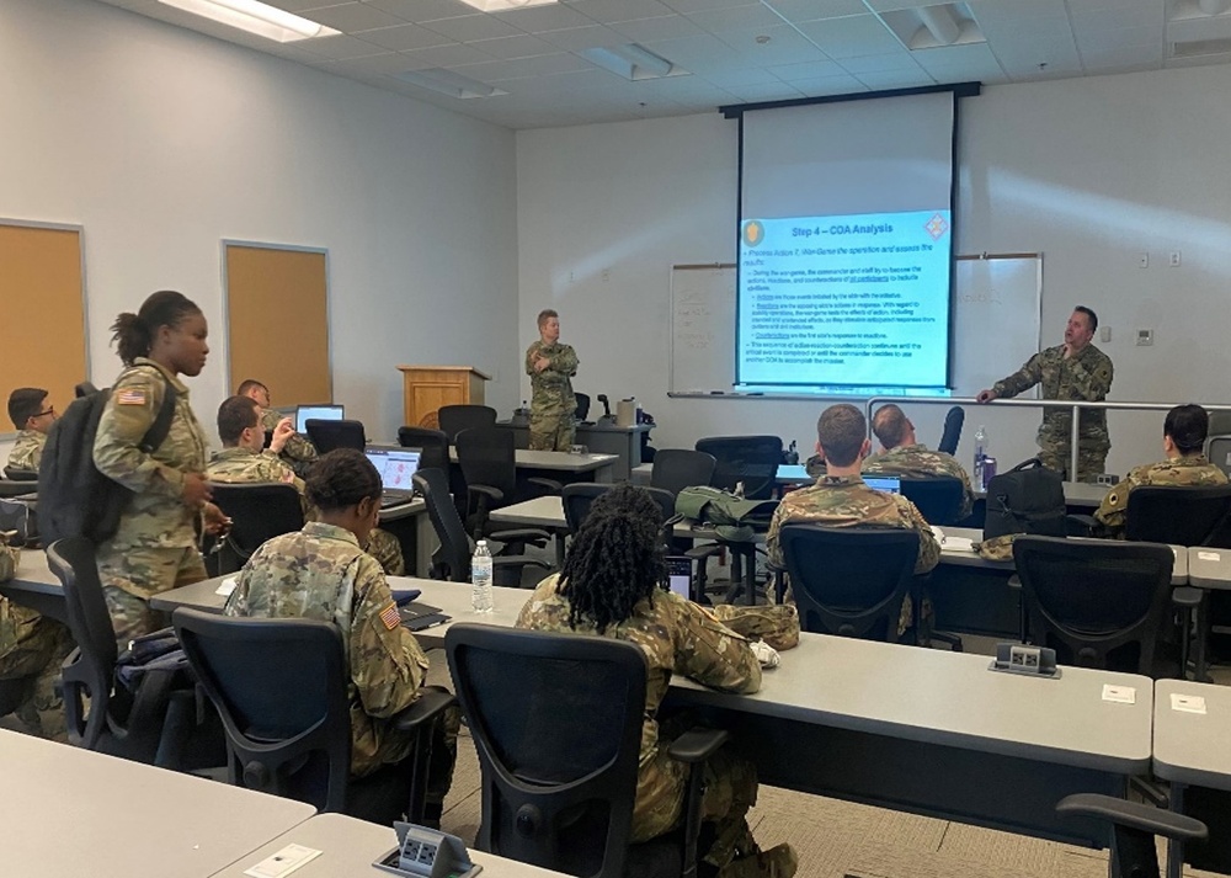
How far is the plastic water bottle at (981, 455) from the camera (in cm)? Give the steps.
Opposite edges: (980, 426), (980, 492)
Actual span ≈ 38.4 cm
Apparent span = 492 - 426 = 66 px
Focal length ≈ 1020 px
Distance = focal length × actual span / apparent span = 1020 × 38.4 / 66 = 593.5 cm
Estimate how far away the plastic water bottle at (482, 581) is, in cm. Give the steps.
Opposite edges: (482, 539), (482, 614)
Actual span ≈ 23.1 cm
Apparent span = 614 - 539 = 75 px
Distance = focal length × actual span / apparent span = 1020 × 23.1 / 75 = 314.2 cm
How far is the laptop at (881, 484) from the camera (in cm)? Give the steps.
Opposite edges: (863, 481), (900, 485)
Actual span ≈ 16.7 cm
Apparent span = √((900 - 863)² + (485 - 481)²) = 37 px
Distance = focal length × actual span / apparent span = 1020 × 16.7 / 37 = 460.4 cm
